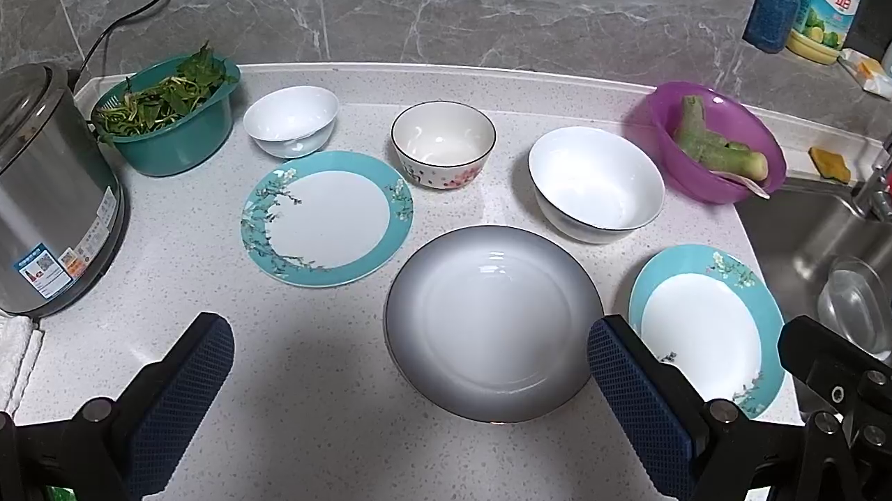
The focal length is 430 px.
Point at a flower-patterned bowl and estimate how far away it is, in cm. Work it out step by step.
Location: (442, 154)
Opposite edges: (390, 145), (494, 145)
Apparent size = 494 - 390 = 104 px
Physical size ≈ 11.2 cm
Distance = focal length · physical size / apparent size = 430 · 11.2 / 104 = 46.3 cm
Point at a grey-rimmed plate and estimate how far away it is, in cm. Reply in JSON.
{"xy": [493, 321], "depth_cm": 35.3}
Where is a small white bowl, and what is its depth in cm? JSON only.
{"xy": [291, 120], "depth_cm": 50.5}
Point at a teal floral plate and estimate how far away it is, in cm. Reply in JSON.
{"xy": [327, 218], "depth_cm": 43.5}
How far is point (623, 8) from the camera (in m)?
0.443
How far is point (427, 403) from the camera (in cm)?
31.0
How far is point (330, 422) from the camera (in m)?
0.299
